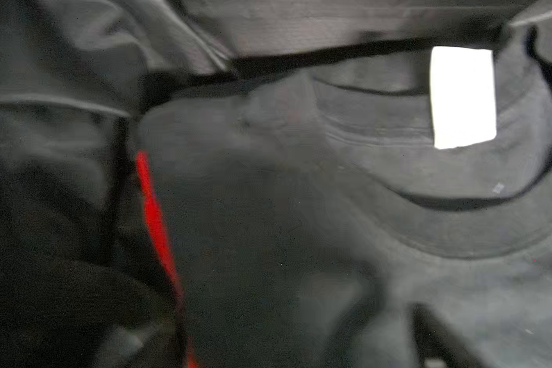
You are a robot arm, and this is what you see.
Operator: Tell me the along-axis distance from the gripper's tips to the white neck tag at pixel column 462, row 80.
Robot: About 7.5 centimetres along the axis.
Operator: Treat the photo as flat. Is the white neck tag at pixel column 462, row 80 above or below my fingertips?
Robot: In the photo, the white neck tag at pixel column 462, row 80 is above the fingertips.
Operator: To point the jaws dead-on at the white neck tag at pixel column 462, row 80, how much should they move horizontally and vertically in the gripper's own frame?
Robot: It's 8.3 centimetres to the right and 6.6 centimetres up.
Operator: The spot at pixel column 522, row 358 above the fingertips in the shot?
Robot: No.
